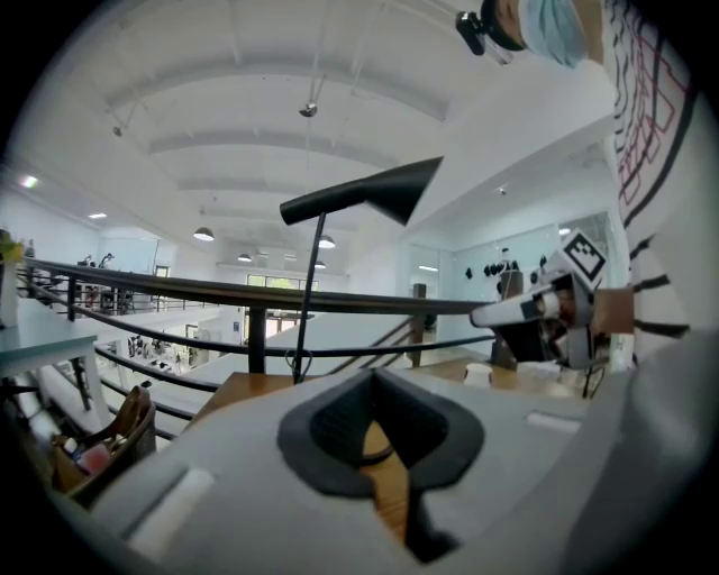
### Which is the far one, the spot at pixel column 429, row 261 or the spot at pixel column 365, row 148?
spot at pixel column 429, row 261

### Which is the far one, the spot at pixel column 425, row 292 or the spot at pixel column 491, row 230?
spot at pixel column 491, row 230

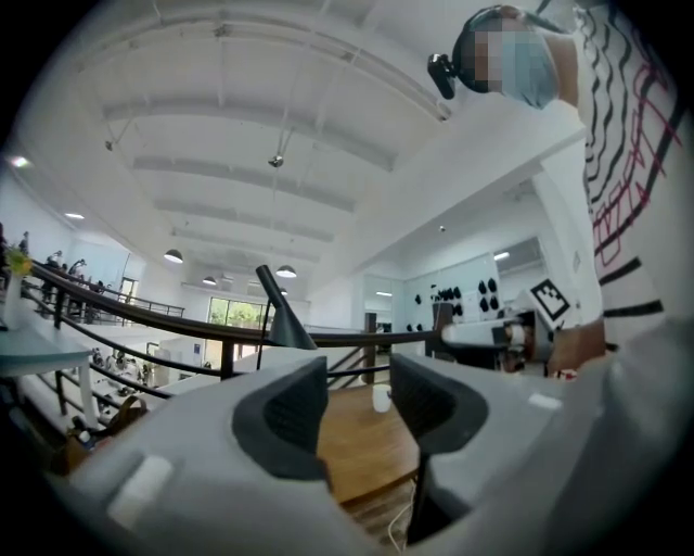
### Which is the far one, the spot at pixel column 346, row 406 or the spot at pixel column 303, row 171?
spot at pixel column 303, row 171

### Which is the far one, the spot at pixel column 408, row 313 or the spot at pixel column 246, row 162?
spot at pixel column 408, row 313

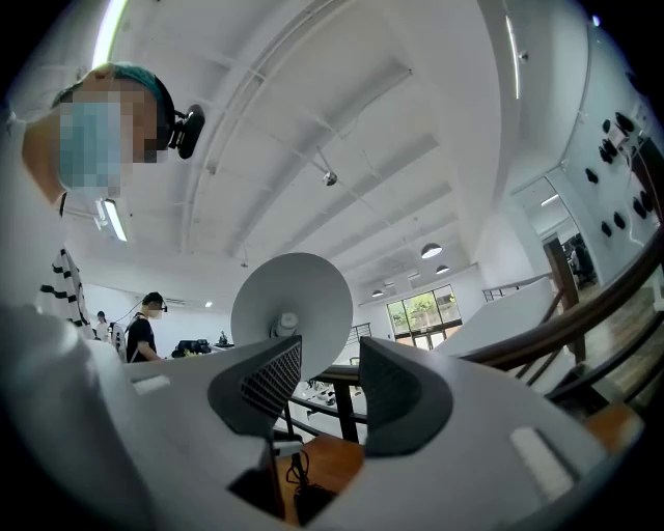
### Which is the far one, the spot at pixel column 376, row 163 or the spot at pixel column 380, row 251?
spot at pixel column 380, row 251

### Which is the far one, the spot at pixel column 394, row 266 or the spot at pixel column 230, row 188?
spot at pixel column 394, row 266

